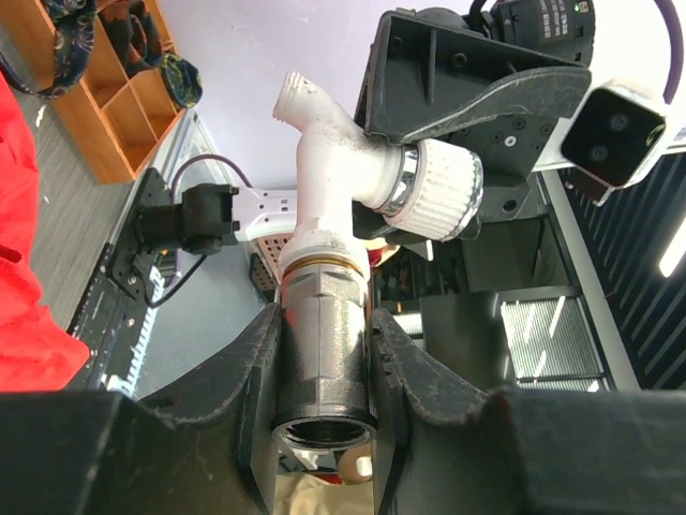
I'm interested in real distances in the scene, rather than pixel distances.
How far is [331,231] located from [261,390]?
0.217 ft

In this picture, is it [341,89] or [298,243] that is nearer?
[298,243]

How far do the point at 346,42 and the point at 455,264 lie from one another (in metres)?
4.01

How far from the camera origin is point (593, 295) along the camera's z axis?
4.13m

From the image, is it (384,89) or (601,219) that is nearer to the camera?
(384,89)

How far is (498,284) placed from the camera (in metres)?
4.39

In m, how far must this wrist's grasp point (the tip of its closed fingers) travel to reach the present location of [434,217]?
0.06

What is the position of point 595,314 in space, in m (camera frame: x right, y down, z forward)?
(2.193, 0.500, 4.061)

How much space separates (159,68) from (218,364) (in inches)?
26.14

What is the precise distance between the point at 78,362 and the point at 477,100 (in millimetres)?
469

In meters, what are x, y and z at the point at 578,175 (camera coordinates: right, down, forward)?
(0.135, -0.047, 0.269)

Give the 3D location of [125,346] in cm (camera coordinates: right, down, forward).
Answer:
(-27.6, 11.3, 57.9)

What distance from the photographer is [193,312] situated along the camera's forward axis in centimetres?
76.3

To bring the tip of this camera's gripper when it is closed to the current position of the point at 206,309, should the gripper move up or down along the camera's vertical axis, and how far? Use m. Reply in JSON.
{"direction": "down", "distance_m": 0.073}

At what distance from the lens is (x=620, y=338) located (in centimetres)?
396.5

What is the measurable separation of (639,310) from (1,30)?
4.27 metres

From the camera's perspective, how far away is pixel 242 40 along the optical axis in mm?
746

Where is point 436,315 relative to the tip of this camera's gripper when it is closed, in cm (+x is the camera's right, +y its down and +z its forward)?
(86.4, 51.8, 412.2)

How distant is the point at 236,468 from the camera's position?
65 millimetres

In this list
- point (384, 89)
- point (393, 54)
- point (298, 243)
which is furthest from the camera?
point (393, 54)

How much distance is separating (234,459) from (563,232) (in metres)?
4.81

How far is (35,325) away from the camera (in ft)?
1.42

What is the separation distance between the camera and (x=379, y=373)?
0.320 feet

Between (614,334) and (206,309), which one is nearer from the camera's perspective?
(206,309)

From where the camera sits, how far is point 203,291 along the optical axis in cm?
80.6

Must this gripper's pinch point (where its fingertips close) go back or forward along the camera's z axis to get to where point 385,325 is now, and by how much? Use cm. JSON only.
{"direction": "back", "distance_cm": 2.9}

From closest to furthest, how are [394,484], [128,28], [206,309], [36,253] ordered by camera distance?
[394,484], [36,253], [128,28], [206,309]
